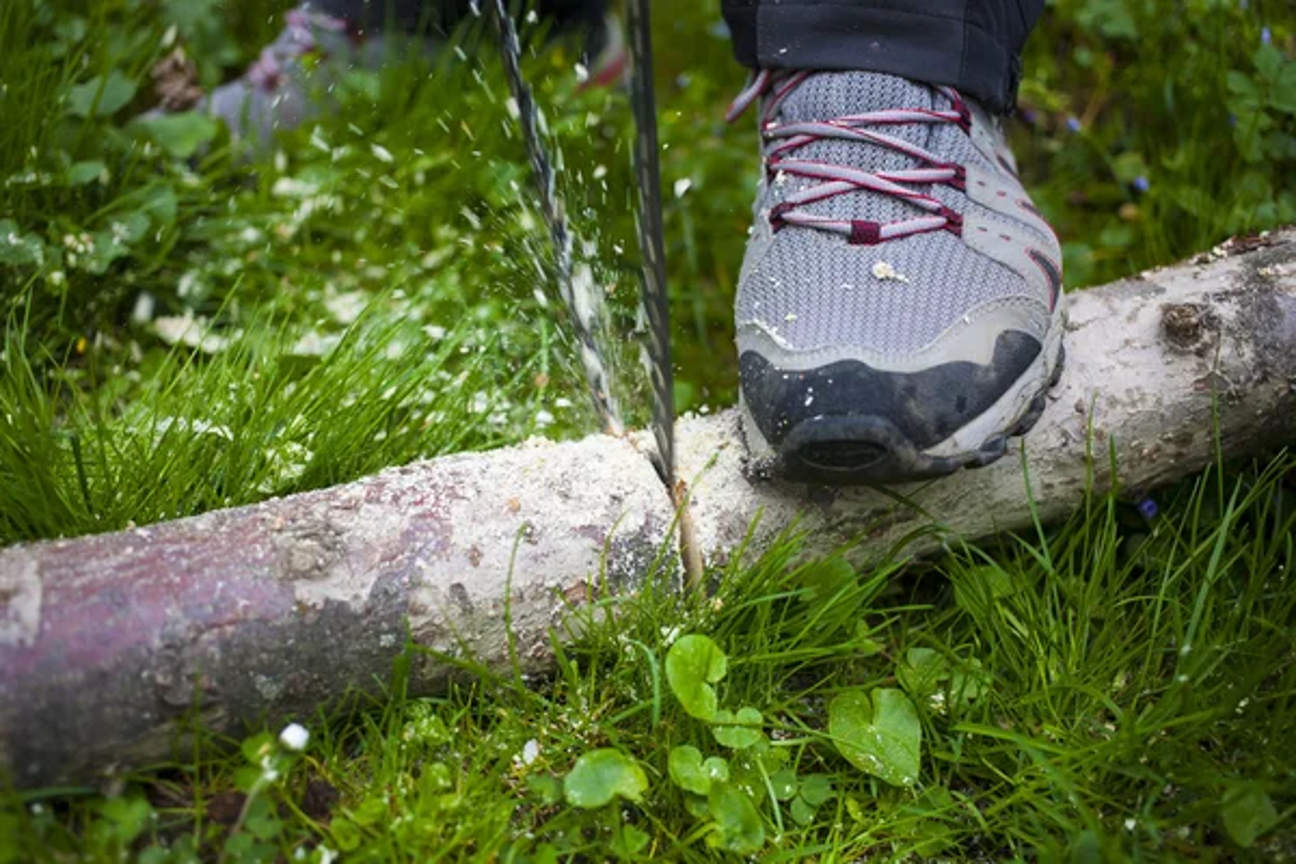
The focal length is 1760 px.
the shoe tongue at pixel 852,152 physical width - 6 centimeters
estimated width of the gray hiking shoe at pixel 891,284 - 11 centimeters
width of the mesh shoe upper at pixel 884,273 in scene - 10 centimeters
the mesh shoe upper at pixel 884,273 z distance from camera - 62 centimeters
